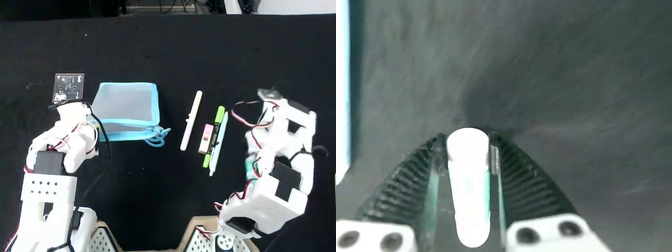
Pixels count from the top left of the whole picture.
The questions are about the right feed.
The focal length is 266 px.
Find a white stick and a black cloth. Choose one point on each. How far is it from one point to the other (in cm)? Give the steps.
White stick: pixel (469, 193), depth ≈ 12.8 cm
Black cloth: pixel (560, 57), depth ≈ 10.6 cm
Offset across the image ≈ 7.1 cm
Depth offset = 12.8 - 10.6 = 2.2 cm
Distance = sqrt(offset across the image^2 + depth offset^2) = sqrt(7.1^2 + 2.2^2) = 7.4 cm
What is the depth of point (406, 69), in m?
0.12
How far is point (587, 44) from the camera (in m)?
0.10
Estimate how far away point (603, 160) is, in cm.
13.6
